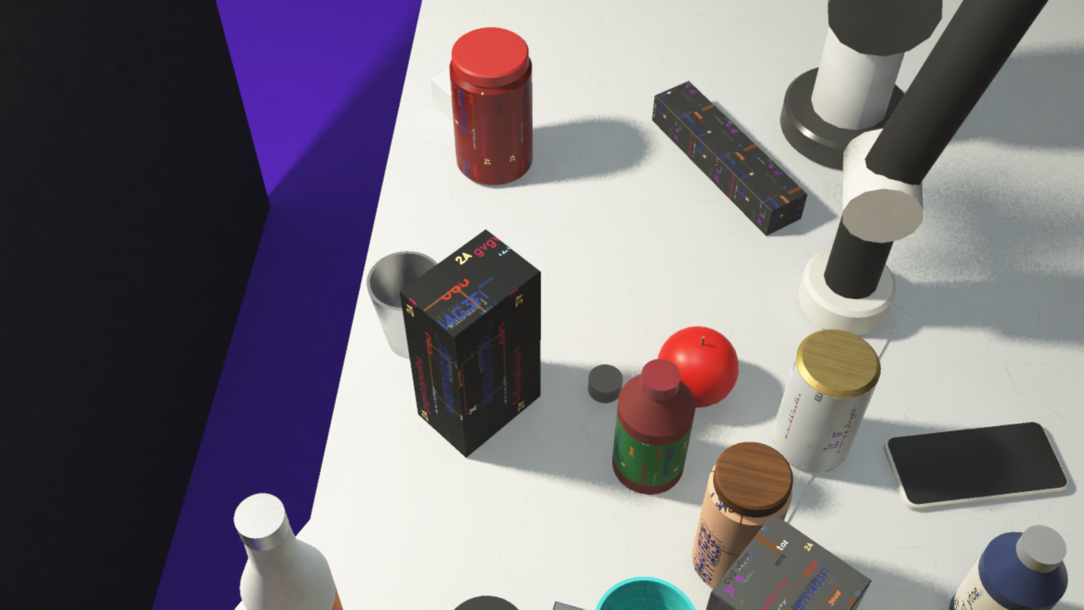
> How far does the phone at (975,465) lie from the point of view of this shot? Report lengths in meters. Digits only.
0.977
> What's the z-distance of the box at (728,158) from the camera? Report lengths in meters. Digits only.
1.162
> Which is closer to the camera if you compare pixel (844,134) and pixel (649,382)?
pixel (649,382)
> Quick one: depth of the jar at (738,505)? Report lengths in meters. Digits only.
0.804
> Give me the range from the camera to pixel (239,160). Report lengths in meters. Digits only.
1.865
